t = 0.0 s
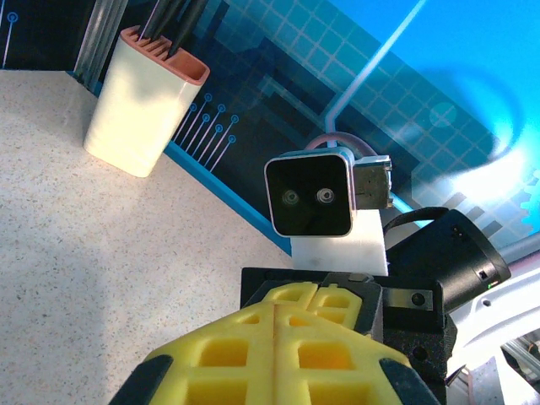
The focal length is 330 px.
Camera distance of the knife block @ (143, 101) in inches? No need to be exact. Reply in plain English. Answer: 19in.
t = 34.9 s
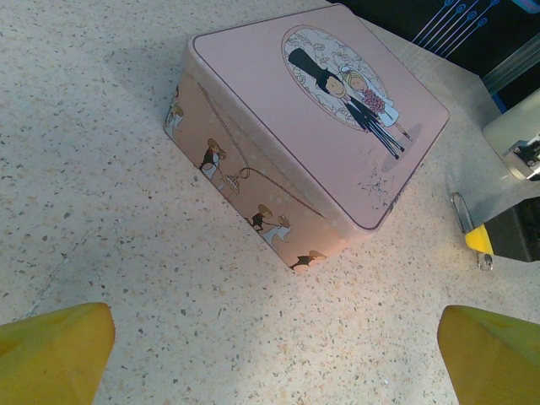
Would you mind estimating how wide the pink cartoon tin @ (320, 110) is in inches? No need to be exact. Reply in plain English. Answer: About 7in across.
